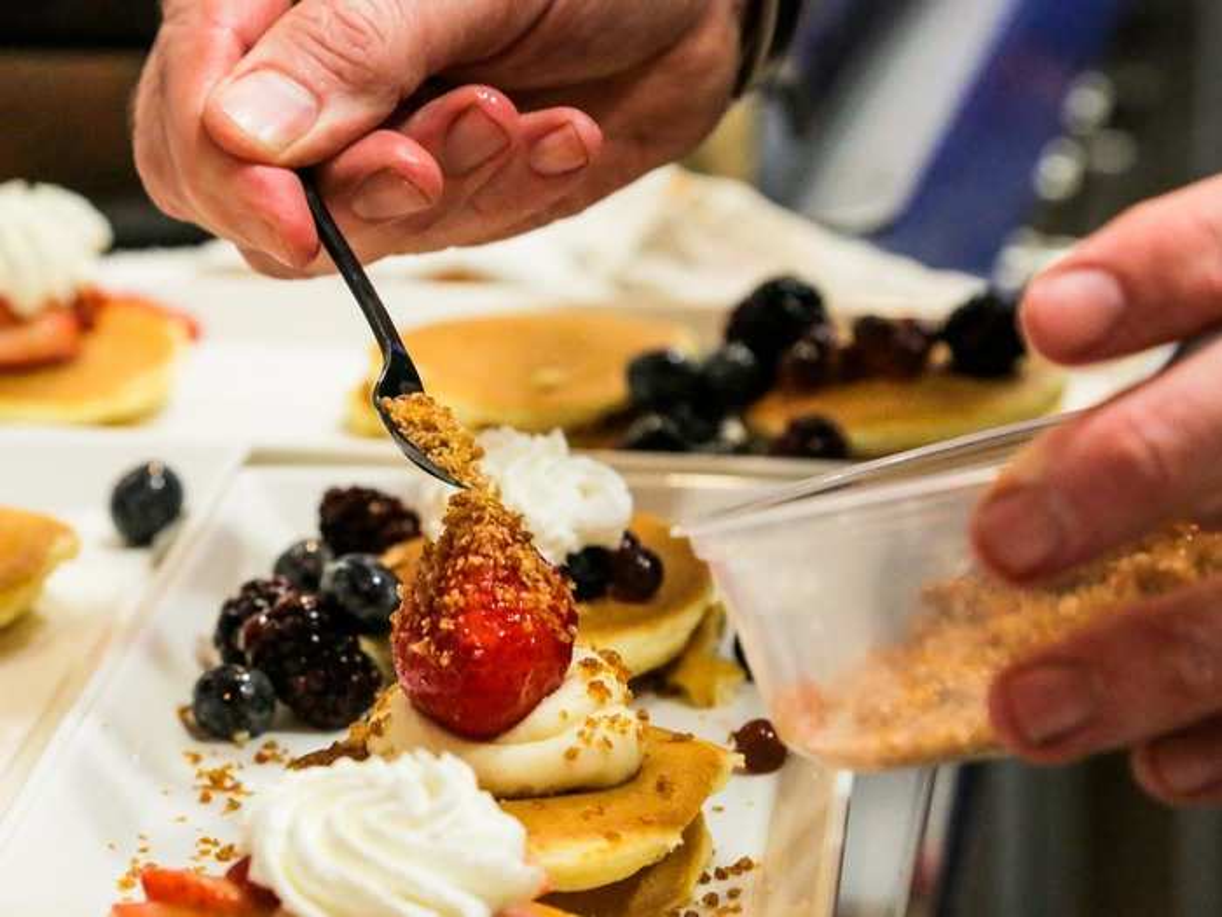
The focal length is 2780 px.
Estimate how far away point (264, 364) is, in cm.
76.9
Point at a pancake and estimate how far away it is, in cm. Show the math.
Position in the image: (529, 369)
Edge pixels: (351, 397), (693, 344)
Apparent span = √((693 - 351)² + (397 - 344)²) = 346 px
Real span ≈ 9.1 cm
Distance from the camera = focal length · real span / apparent span = 2780 · 9.1 / 346 = 73.1 cm
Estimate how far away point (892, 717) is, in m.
0.417
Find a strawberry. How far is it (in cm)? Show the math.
Position in the image: (484, 622)
Edge pixels: (475, 737), (493, 496)
Apparent span = √((493 - 475)² + (737 - 496)²) = 242 px
Real span ≈ 4.1 cm
Distance from the camera = focal length · real span / apparent span = 2780 · 4.1 / 242 = 47.1 cm
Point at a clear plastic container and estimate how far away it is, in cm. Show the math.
Position in the image: (873, 605)
Edge pixels: (863, 468), (884, 769)
Apparent span = √((884 - 863)² + (769 - 468)²) = 302 px
Real span ≈ 4.5 cm
Distance from the camera = focal length · real span / apparent span = 2780 · 4.5 / 302 = 41.4 cm
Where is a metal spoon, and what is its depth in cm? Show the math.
Position in the image: (381, 327)
Edge pixels: (304, 170), (451, 484)
Apparent span = √((451 - 304)² + (484 - 170)²) = 347 px
Real span ≈ 6.4 cm
Distance from the camera = focal length · real span / apparent span = 2780 · 6.4 / 347 = 51.3 cm
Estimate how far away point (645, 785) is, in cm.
49.0
